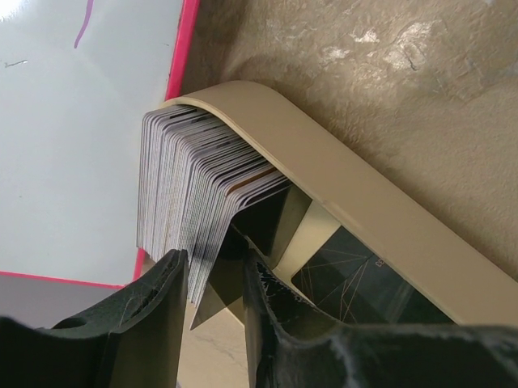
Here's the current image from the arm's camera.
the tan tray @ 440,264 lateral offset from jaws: Right: 7 cm
